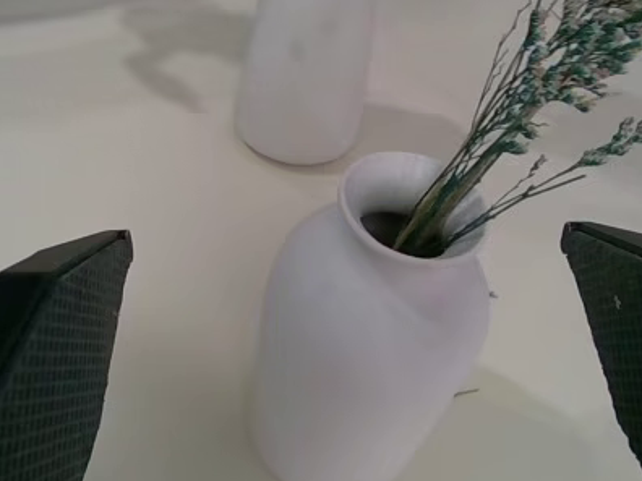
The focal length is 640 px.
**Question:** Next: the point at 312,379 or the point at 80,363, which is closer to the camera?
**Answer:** The point at 80,363

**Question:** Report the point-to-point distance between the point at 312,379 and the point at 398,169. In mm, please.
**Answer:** About 75 millimeters

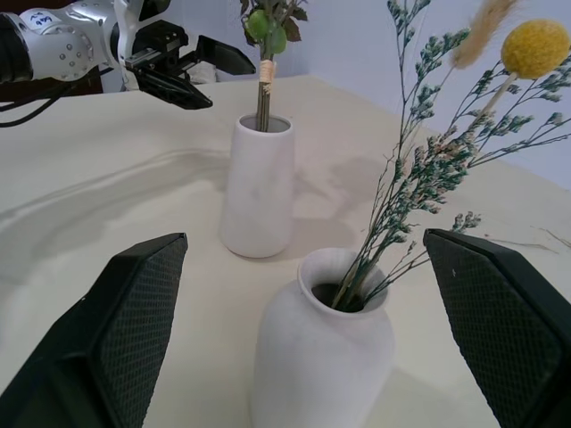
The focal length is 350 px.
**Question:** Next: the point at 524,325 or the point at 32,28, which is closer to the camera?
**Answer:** The point at 524,325

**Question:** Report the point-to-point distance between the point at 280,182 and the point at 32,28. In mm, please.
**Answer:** About 245 millimeters

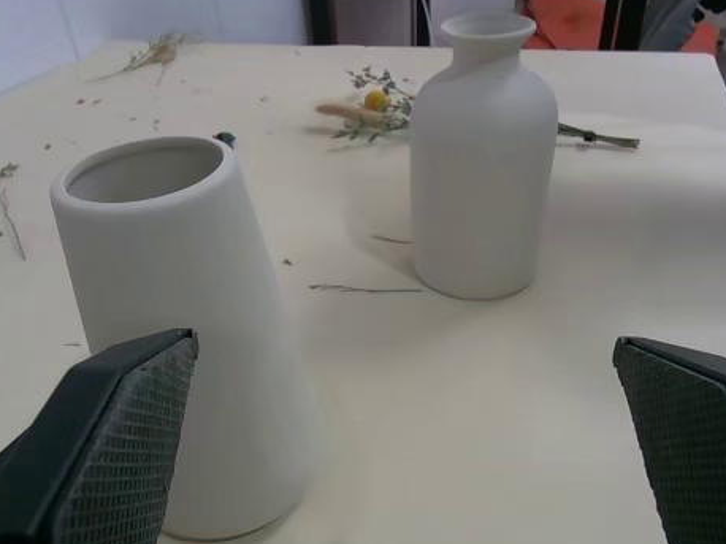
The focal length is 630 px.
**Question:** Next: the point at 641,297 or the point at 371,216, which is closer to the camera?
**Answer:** The point at 641,297

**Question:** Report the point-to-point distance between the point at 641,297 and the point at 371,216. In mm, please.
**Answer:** About 174 millimeters

